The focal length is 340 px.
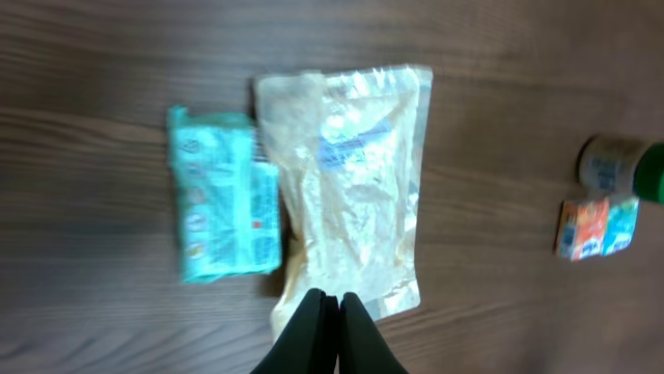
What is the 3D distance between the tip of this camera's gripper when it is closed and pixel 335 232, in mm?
158

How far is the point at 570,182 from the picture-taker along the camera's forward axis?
16.47 inches

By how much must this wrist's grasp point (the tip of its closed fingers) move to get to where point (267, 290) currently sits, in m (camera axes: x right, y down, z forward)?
(-0.058, 0.057, 0.203)

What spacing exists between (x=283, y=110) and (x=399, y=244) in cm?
15.5

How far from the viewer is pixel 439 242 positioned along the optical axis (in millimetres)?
361

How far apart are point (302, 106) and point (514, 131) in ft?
0.809

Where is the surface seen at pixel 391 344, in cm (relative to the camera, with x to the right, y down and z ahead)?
(6.5, 17.6, 37.7)

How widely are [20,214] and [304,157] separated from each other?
187mm

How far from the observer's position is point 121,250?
24.4 centimetres

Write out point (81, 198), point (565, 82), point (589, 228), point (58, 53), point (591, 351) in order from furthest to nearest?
point (591, 351) > point (589, 228) > point (565, 82) > point (81, 198) > point (58, 53)

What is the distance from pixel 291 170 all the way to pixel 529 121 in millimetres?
280

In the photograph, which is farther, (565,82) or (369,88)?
(565,82)

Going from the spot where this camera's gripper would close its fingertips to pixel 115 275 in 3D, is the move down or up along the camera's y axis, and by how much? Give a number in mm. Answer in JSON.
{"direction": "down", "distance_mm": 31}

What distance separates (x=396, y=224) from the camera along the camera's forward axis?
11.36 inches

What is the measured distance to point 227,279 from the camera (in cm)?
28.1

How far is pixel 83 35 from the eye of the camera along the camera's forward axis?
203 mm

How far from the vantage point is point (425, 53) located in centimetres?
29.4

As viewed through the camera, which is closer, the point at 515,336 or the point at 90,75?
the point at 90,75

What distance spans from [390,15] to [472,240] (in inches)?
9.92

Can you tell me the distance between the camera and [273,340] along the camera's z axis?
315mm

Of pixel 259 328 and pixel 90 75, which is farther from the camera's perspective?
pixel 259 328

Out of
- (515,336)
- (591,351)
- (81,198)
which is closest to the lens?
(81,198)

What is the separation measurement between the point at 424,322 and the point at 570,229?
217 mm

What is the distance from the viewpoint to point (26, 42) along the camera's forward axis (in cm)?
19.4

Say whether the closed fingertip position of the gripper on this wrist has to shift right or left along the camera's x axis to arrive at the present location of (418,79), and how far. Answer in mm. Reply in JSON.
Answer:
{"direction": "right", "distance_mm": 69}

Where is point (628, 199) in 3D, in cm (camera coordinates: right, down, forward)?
(38.0, 1.6, 43.0)

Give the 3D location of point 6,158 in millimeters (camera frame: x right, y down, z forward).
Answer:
(-201, -18, 205)
